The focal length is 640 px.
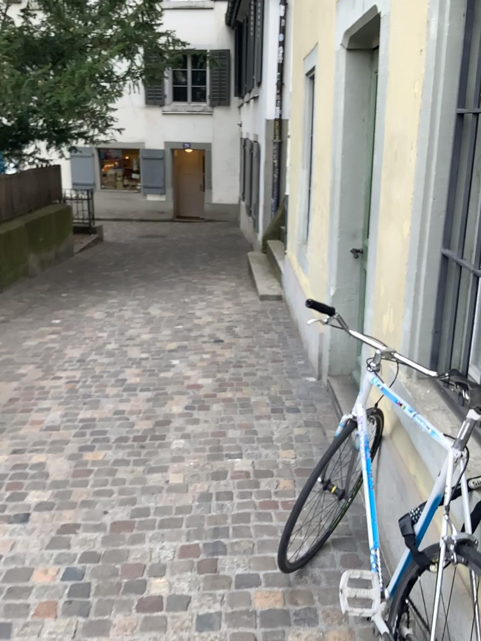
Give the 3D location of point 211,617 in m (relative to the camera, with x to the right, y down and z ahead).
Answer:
(-0.10, 0.99, 2.15)

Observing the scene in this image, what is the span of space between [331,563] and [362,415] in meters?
0.59

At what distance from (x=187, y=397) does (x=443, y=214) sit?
2.45m

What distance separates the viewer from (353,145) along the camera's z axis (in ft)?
12.5

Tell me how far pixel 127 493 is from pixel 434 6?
2.32m

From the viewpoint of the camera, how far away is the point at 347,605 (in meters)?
1.94

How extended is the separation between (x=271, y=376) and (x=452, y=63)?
2803mm

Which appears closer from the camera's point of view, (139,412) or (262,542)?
(262,542)

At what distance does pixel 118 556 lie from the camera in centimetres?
250

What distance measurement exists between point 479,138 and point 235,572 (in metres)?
1.71

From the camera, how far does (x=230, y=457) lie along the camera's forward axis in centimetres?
331

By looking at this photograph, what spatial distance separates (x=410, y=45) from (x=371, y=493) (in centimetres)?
170

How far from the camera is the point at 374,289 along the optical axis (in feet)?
9.05

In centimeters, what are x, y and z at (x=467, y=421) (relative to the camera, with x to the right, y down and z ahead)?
(52, 23, 148)

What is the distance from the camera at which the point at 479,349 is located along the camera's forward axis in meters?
1.95

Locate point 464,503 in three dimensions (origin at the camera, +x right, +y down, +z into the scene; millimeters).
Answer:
(549, 448, 1581)

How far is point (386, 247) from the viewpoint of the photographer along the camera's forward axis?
269cm

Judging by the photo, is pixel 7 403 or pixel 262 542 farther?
pixel 7 403

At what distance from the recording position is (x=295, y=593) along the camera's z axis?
2263 mm

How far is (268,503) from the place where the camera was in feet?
9.38
